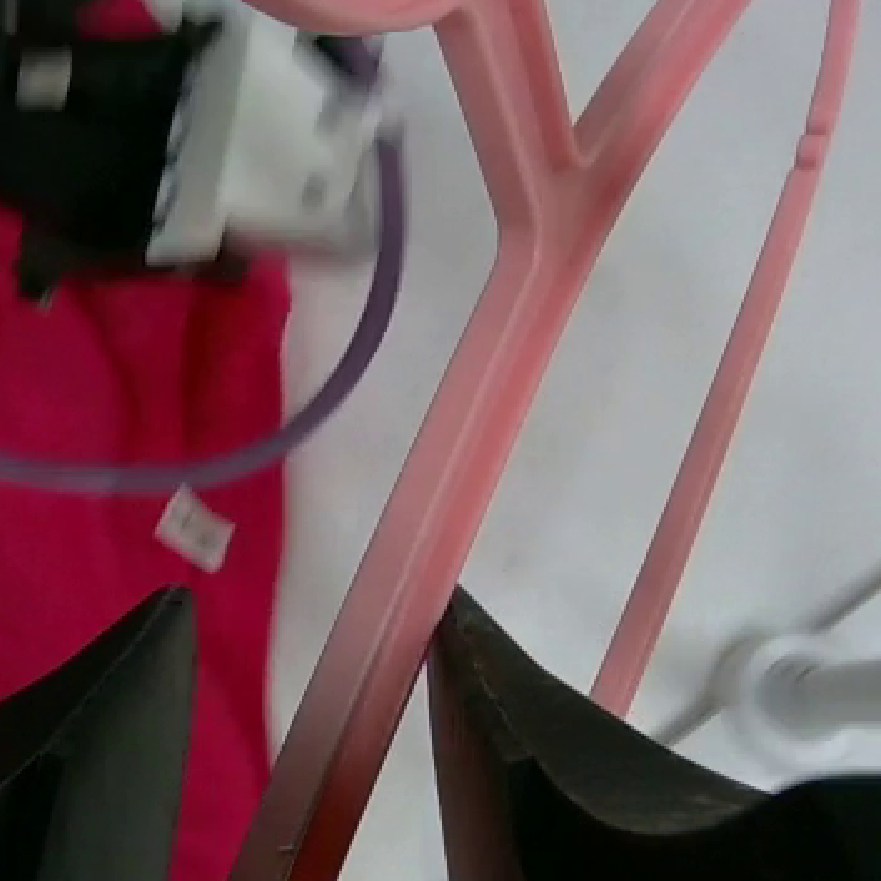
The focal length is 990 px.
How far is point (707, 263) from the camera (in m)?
0.475
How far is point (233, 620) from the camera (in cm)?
42.5
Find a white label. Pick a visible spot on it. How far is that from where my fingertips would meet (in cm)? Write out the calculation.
Where the fingertips would meet: at (312, 606), depth: about 14.9 cm
White label: at (195, 532), depth: about 43.1 cm
Forward = object depth - fingertip depth = 43.1 - 14.9 = 28.2 cm
Right of the fingertips: about -6.1 cm
Down from the fingertips: about 0.4 cm
Straight-line distance = sqrt(forward^2 + right^2 + down^2) = sqrt(28.2^2 + (-6.1)^2 + 0.4^2) = 28.9 cm
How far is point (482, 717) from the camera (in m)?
0.093
